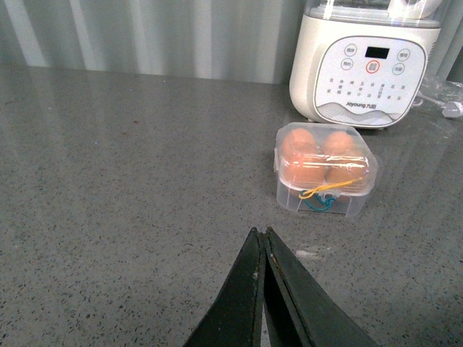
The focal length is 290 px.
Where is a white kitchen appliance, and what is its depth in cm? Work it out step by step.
Pixel: (364, 50)
Edge pixels: (294, 63), (426, 63)
Apparent size = 426 - 294 = 132 px
Actual size ≈ 19.9 cm
Distance from the camera = focal length · actual size / apparent size = 290 · 19.9 / 132 = 43.7 cm
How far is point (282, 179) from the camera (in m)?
0.312
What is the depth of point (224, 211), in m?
0.312
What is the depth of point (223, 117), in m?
0.535
